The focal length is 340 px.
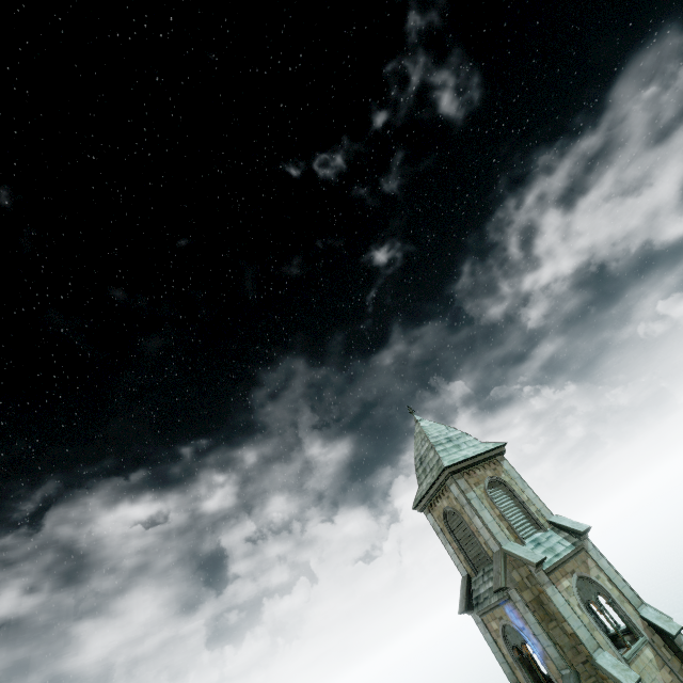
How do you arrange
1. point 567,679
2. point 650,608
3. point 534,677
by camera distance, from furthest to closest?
point 534,677
point 650,608
point 567,679

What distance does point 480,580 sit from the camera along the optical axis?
20031 mm

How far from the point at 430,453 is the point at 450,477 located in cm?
274

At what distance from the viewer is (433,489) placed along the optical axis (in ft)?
74.5

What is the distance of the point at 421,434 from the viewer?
25844mm

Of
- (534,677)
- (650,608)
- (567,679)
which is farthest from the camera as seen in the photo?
(534,677)

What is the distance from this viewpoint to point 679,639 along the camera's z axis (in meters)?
15.8

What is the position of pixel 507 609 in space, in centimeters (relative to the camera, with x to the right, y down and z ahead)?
(869, 1406, 1789)

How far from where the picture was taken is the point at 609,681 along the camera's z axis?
14.5 m

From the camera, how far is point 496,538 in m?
19.0

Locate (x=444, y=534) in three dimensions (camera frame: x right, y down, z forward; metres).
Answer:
(6.86, 12.83, 22.75)

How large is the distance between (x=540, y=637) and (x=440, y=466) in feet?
29.3

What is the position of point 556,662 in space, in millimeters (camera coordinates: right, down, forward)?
(9898, 14761, 15719)

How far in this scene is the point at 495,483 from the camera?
21766mm

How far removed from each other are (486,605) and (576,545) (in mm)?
5935

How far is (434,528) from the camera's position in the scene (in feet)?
77.3

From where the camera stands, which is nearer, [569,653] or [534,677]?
[569,653]

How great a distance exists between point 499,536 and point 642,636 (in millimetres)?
6799

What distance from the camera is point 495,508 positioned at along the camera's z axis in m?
20.4

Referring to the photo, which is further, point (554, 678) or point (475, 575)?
point (475, 575)

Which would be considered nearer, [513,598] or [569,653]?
[569,653]

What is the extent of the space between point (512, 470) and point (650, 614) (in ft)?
28.1

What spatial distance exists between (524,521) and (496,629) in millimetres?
5808
